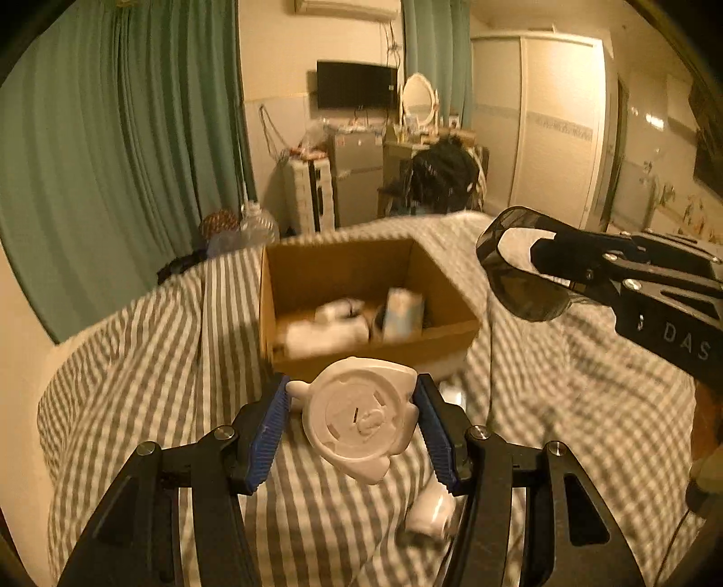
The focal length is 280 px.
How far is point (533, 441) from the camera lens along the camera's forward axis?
23.3cm

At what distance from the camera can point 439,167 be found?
1267 mm

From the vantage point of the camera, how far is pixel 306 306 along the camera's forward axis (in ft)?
1.331

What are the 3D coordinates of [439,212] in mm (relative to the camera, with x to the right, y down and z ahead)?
(492, -537, 1432)

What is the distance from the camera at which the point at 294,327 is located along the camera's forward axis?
1.037ft

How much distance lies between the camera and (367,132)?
5.577 ft

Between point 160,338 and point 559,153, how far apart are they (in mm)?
2727

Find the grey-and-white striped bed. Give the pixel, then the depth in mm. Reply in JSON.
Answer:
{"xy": [149, 361], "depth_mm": 264}

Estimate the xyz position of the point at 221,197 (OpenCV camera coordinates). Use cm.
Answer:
(-106.0, -91.1, 196.3)

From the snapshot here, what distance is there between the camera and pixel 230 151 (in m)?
1.750

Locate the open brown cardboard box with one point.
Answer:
(452,325)

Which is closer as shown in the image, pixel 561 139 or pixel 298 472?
pixel 298 472

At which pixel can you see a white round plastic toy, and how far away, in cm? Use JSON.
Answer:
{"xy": [362, 420], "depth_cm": 9.3}

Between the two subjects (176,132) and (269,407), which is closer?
(269,407)

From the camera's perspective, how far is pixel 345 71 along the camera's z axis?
1572mm

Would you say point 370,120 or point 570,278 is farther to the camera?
point 370,120

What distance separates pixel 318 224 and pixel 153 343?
5.783 feet

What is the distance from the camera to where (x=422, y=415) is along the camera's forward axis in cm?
9.5

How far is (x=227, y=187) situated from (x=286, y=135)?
24.59 inches

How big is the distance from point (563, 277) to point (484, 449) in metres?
0.087
